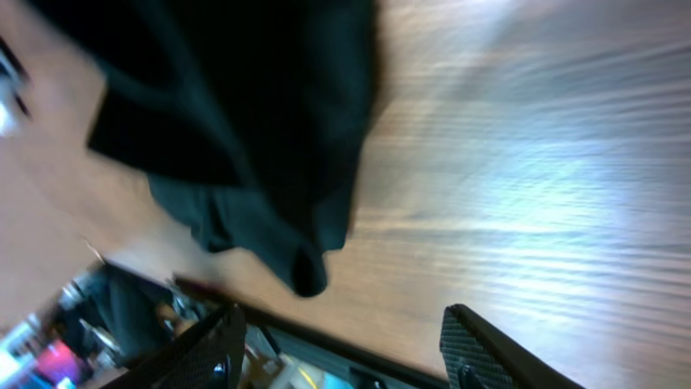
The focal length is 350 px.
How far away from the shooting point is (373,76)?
0.617ft

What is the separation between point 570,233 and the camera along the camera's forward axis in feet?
0.595

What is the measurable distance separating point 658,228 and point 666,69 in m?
0.073

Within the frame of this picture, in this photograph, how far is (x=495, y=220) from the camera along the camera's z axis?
0.201 m

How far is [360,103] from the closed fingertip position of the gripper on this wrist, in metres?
0.118

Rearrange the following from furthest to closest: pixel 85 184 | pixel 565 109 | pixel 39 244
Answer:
pixel 39 244
pixel 85 184
pixel 565 109

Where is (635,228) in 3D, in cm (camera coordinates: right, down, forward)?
(13.7, 1.7, 16.2)

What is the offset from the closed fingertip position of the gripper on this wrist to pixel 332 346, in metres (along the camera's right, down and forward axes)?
(-0.012, 0.148, 0.322)

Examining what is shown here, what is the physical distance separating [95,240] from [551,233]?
937 millimetres

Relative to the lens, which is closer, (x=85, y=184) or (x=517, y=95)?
(x=517, y=95)

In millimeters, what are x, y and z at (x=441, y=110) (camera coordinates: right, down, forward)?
(51, -42, 179)

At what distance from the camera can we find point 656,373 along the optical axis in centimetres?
20.3

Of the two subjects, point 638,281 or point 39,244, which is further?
point 39,244

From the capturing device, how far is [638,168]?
147 millimetres

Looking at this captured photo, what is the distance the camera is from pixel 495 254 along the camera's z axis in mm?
215

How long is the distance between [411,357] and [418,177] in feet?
0.714

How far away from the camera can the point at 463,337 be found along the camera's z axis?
0.079 metres

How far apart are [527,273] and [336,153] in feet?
0.447

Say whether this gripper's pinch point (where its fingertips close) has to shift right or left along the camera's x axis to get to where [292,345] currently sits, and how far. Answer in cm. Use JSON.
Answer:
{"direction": "left", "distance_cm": 6.6}

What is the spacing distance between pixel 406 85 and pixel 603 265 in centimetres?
13.9

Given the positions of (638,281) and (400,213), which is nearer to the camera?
(638,281)

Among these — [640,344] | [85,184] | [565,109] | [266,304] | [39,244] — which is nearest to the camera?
[565,109]

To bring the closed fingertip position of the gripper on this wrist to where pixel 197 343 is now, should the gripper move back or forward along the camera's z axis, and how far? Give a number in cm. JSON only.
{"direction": "back", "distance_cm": 2.7}

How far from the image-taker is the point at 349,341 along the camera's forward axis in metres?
0.400

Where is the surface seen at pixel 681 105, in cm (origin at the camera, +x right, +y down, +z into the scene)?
(12.6, -3.2, 12.8)

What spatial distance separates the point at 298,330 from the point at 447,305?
248 mm

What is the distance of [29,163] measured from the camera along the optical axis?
0.718 metres
